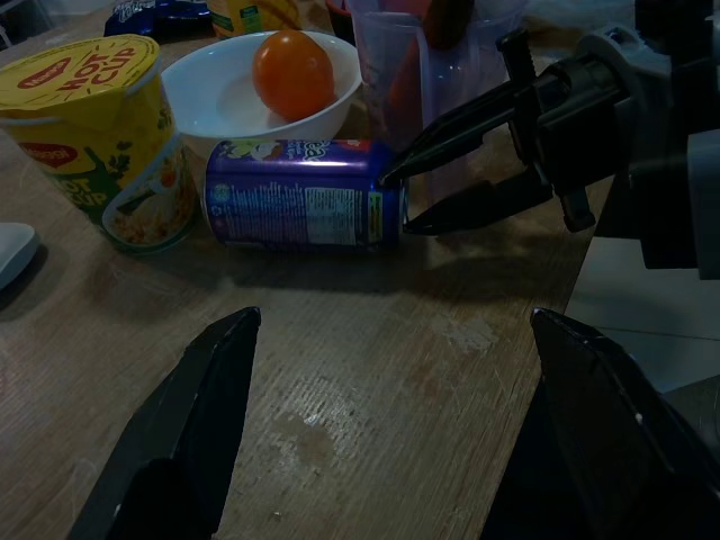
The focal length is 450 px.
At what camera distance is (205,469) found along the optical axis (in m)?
0.071

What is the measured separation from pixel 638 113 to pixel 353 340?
0.548 ft

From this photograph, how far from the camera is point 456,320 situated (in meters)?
0.246

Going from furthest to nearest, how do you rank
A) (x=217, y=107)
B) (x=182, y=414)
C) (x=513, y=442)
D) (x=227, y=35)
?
(x=227, y=35)
(x=217, y=107)
(x=513, y=442)
(x=182, y=414)

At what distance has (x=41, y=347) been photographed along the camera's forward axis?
0.832ft

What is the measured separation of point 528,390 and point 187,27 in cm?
54.8

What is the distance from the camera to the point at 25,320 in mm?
267

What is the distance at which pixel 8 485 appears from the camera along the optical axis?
20.5 centimetres

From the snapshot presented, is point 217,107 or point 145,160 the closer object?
point 145,160

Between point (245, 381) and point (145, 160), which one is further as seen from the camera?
point (145, 160)

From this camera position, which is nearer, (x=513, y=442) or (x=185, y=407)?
(x=185, y=407)

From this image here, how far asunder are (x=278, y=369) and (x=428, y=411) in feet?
0.259

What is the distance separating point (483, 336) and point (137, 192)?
0.699 ft

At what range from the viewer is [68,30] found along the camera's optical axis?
56.8 centimetres

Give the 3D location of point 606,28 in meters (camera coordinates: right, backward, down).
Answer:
(0.109, -0.200, -0.110)

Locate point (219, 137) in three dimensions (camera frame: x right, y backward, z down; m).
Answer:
(-0.092, -0.286, -0.086)

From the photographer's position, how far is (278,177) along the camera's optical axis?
0.240 meters

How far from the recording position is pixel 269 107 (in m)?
0.359

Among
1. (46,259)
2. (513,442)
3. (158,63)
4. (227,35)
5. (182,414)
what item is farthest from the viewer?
(227,35)

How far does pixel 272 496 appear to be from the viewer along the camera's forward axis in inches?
7.63

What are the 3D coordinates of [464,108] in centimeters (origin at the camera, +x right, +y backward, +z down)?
(5.0, -22.5, -8.2)

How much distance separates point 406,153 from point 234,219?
101 millimetres

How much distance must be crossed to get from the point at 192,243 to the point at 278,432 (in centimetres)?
14.9
